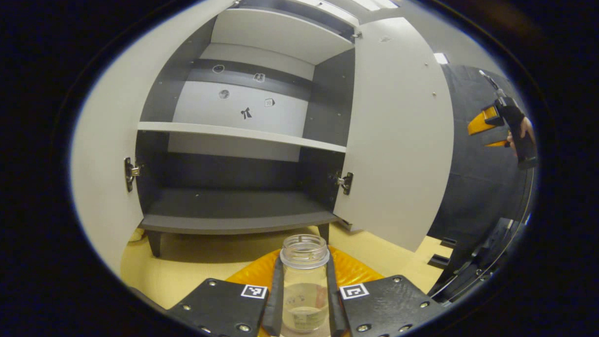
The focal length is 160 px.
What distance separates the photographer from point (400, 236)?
249mm

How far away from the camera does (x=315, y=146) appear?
350 mm

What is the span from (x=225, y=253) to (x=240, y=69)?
2.286 feet

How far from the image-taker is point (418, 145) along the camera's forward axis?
0.241m

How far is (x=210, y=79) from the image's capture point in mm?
409

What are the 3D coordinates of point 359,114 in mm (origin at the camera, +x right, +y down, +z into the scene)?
(162, -167, 379)

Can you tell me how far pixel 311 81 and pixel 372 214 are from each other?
25.02 inches

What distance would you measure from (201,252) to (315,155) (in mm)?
496

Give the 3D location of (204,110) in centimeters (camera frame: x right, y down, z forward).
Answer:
(-32.8, -22.8, 43.6)

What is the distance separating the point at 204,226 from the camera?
0.831 feet

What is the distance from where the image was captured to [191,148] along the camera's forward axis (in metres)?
0.436

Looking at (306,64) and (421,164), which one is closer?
(421,164)

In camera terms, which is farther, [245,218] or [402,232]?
[245,218]

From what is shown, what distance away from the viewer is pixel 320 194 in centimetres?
49.1

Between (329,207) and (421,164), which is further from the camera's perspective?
(329,207)

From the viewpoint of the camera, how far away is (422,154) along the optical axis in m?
0.232

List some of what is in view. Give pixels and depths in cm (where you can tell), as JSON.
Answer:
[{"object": "table", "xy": [185, 270]}, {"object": "cabinet", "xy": [244, 153], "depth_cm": 53.4}, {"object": "bottle", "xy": [305, 283]}]

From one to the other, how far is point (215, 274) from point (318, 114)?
25.65 inches
